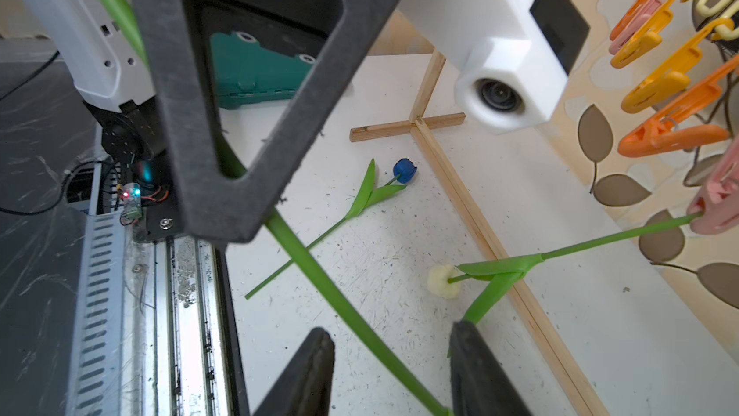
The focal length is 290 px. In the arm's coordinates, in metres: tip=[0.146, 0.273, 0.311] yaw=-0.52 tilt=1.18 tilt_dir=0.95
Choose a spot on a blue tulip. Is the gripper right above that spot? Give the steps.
Blue tulip: at (405, 168)
Where the gripper would land: (321, 414)
Error right in the image ≈ 0.097 m
Error up in the image ≈ 0.325 m
Image right, in the arm's axes = (cos(yaw), sin(yaw)) = (cos(-0.52), sin(-0.52)) = (0.868, -0.497)
Image up, in the arm's axes = (-sin(yaw), cos(yaw)) = (0.497, 0.868)
Move = error right × image right + error up × image up = 0.097 × (0.868, -0.497) + 0.325 × (0.497, 0.868) = (0.246, 0.234) m
Target = tip + move = (0.146, 0.273) + (0.246, 0.234) = (0.392, 0.507) m
Length of the move = √(0.246² + 0.234²) = 0.340 m
Lined up (within 0.02 m)? 0.340 ≥ 0.02, so no
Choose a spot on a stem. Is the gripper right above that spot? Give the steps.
Stem: at (341, 222)
Where the gripper would land: (321, 414)
Error right in the image ≈ -0.003 m
Error up in the image ≈ 0.221 m
Image right, in the arm's axes = (cos(yaw), sin(yaw)) = (cos(-0.52), sin(-0.52)) = (0.868, -0.497)
Image up, in the arm's axes = (-sin(yaw), cos(yaw)) = (0.497, 0.868)
Move = error right × image right + error up × image up = -0.003 × (0.868, -0.497) + 0.221 × (0.497, 0.868) = (0.107, 0.193) m
Target = tip + move = (0.146, 0.273) + (0.107, 0.193) = (0.253, 0.466) m
Length of the move = √(0.107² + 0.193²) = 0.221 m
Lined up (within 0.02 m)? 0.221 ≥ 0.02, so no
